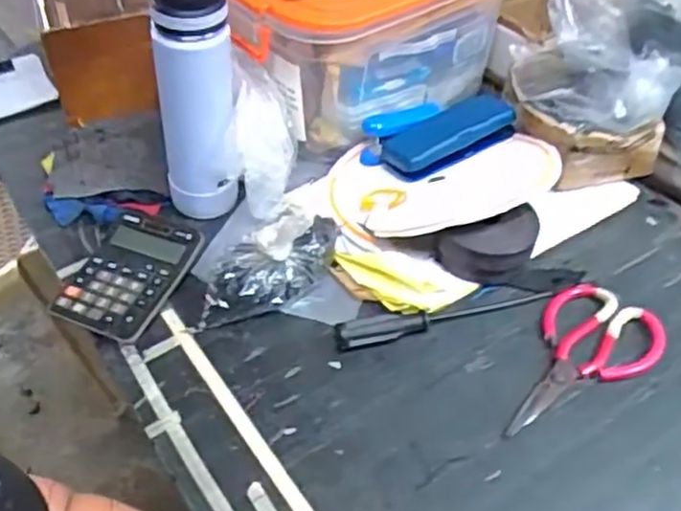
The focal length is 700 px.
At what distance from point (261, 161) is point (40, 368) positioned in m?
1.109

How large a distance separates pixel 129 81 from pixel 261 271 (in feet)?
1.279

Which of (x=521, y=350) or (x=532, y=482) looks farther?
(x=521, y=350)

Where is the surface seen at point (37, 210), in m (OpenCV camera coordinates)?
(-0.354, -0.053, 0.796)

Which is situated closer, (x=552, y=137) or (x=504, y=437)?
(x=504, y=437)

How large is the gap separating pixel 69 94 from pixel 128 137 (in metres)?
0.151

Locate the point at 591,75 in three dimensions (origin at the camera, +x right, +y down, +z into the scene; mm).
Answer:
(273, -197, 787)

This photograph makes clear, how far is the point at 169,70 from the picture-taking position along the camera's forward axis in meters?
0.655

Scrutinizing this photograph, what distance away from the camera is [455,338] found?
2.170ft

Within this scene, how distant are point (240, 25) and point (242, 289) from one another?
0.969 ft

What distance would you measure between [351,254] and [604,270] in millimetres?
252

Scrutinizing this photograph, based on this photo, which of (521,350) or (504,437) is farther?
(521,350)

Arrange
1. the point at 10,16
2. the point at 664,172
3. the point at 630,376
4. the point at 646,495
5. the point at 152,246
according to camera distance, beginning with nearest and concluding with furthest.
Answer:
the point at 646,495
the point at 630,376
the point at 152,246
the point at 664,172
the point at 10,16

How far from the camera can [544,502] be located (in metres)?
0.551

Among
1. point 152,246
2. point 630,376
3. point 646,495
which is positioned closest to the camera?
point 646,495

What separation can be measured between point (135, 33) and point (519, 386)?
0.568 metres

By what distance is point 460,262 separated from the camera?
0.695 metres

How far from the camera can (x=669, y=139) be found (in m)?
0.796

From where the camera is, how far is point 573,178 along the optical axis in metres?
0.782

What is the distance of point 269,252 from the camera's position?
660 millimetres

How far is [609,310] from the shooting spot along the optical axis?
67.5 cm

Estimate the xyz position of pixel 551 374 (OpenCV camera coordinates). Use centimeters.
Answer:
(18.4, 10.5, 62.7)

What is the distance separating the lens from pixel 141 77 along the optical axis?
34.56 inches
